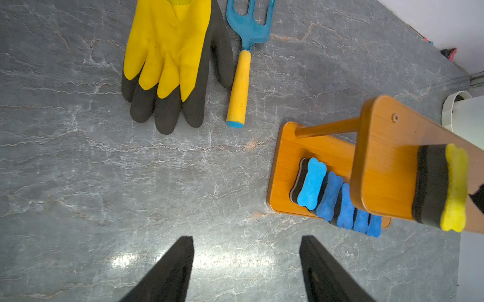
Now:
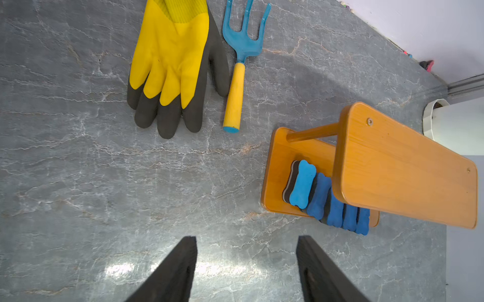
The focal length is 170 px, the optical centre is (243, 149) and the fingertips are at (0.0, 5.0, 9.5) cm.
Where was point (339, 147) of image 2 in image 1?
[359, 147]
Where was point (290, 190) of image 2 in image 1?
[298, 190]
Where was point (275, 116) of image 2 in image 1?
[283, 110]
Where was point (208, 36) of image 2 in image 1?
[210, 20]
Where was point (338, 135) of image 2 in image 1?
[357, 132]
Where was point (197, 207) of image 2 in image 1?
[198, 207]
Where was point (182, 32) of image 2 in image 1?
[182, 15]
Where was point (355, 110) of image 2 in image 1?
[379, 104]
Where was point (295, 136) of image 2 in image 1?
[305, 131]
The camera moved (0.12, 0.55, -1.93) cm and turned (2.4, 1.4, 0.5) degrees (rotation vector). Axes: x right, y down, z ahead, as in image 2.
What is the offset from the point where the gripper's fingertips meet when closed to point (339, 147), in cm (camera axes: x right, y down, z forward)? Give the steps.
Match in image 1: (359, 147)
Lens distortion: small
Corrected for the turn = (359, 147) rotated by (-2.4, -1.4, -0.5) degrees = (353, 153)
Parallax in x = 353 - 339 = 14 px
Pixels from centre = 353 - 243 = 110 px
Depth = (focal length * move right - pixels from centre * move ahead) / parallax = (170 * 0.12 - 110 * (-1.93)) / 14 = (20.4 - (-212.3)) / 14 = 232.7 / 14 = 16.6 cm
Right of the camera = (x - centre x) * depth / focal length = (339 - 243) * 16.6 / 170 = 9.4 cm
Down from the camera = (y - centre y) * depth / focal length = (147 - 149) * 16.6 / 170 = -0.2 cm
Offset = (right, down, depth) - fingertips = (9.4, -0.2, 16.6) - (0.0, 5.0, 9.5) = (9.4, -5.2, 7.1) cm
Between the fingers? no
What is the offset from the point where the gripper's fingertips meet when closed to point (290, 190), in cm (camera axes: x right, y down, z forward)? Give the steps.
Match in image 1: (298, 190)
Lens distortion: small
Corrected for the turn = (298, 190) rotated by (-2.4, -1.4, -0.5) degrees = (294, 197)
Parallax in y = 197 - 190 = 7 px, too small to triangulate
Depth by eye: about 27.5 cm
Right of the camera: about 7.5 cm
Down from the camera: about 6.3 cm
Offset = (right, down, depth) - fingertips = (7.5, 6.3, 27.5) - (0.0, 5.0, 9.5) = (7.5, 1.3, 18.0) cm
Between the fingers? no
